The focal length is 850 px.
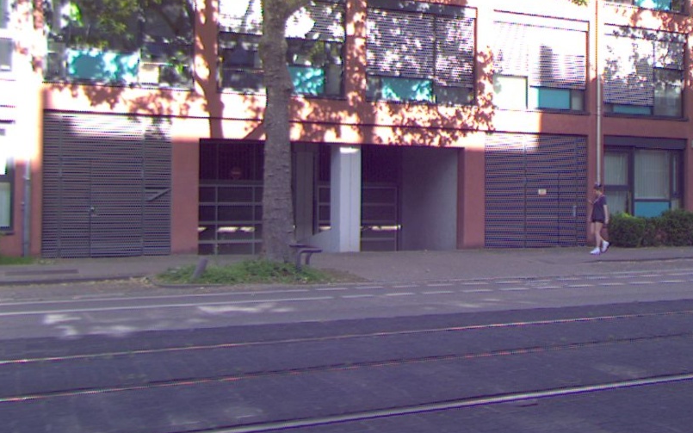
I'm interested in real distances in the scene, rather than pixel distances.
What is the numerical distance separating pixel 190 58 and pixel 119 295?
833cm

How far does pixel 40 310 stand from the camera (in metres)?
11.7

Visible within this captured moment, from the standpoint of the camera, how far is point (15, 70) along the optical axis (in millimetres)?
19337

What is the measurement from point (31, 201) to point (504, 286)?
11085 millimetres

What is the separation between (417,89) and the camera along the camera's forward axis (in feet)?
74.4

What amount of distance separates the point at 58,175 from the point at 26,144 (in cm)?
94

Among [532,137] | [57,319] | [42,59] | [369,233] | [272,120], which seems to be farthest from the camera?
[369,233]

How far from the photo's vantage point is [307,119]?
21.5 m

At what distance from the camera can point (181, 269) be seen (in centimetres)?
1562

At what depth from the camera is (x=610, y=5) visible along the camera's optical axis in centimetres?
2443

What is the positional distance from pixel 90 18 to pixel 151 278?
38.3 ft

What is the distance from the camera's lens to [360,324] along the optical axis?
29.3ft

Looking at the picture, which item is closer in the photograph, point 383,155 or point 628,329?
point 628,329

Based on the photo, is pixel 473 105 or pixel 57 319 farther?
pixel 473 105

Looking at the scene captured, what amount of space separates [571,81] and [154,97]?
11686mm

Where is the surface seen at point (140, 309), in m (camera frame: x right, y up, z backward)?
(-2.59, -1.14, -11.42)

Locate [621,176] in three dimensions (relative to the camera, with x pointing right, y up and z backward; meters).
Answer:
(8.42, 1.17, -25.05)

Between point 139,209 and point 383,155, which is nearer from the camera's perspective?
point 139,209

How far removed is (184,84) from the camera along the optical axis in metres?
20.4

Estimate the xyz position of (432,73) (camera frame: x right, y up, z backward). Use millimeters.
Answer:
(2351, 3714, -22670)

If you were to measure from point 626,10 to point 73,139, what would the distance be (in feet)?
52.2

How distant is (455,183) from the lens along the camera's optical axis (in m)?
23.3

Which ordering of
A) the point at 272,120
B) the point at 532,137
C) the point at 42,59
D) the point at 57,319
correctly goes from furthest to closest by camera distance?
the point at 532,137, the point at 42,59, the point at 272,120, the point at 57,319
